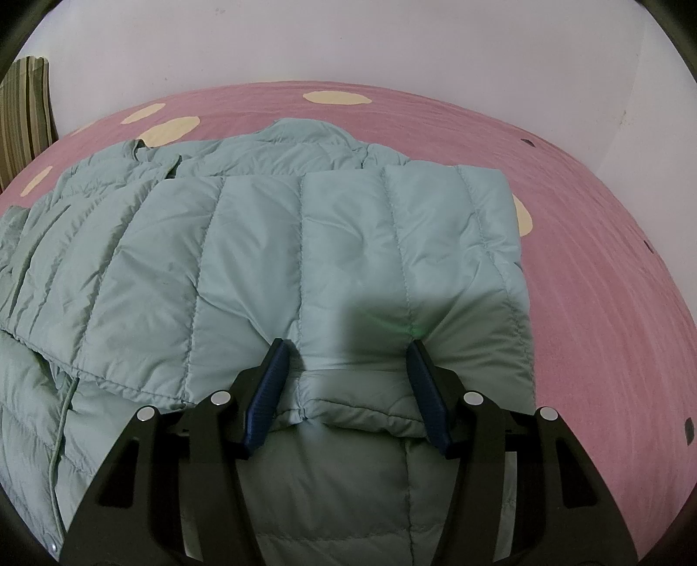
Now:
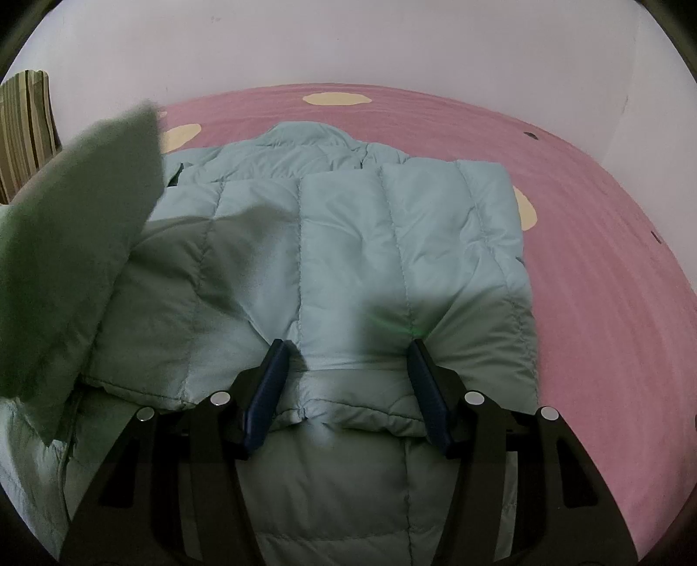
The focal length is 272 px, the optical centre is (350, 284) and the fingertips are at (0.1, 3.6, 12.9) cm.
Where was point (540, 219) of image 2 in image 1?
[535, 226]
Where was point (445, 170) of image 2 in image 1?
[447, 175]
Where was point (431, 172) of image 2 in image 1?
[434, 176]
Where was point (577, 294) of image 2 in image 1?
[571, 302]
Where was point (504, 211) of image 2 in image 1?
[503, 217]
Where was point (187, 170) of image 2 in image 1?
[185, 162]
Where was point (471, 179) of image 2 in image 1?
[471, 185]
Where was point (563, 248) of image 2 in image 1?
[558, 256]
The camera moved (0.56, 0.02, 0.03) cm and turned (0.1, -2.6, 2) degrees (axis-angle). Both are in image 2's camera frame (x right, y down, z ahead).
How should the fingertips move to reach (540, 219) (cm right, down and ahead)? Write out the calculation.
In image 1: (535, 226)
Lens distortion: too large to triangulate
Depth ≈ 18.4 cm
Right of the camera ≈ 16.1 cm
Down from the camera ≈ -5.5 cm
Offset = (right, down, depth) − fingertips = (16.1, -5.5, 18.4) − (0.1, 3.6, 12.9) = (16.0, -9.1, 5.5) cm
Between the fingers? no
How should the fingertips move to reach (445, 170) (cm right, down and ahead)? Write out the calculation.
In image 1: (447, 175)
Lens distortion: too large to triangulate
Depth ≈ 15.8 cm
Right of the camera ≈ 6.2 cm
Down from the camera ≈ -7.4 cm
Offset = (right, down, depth) − fingertips = (6.2, -7.4, 15.8) − (0.1, 3.6, 12.9) = (6.1, -11.0, 2.9) cm
Between the fingers? no
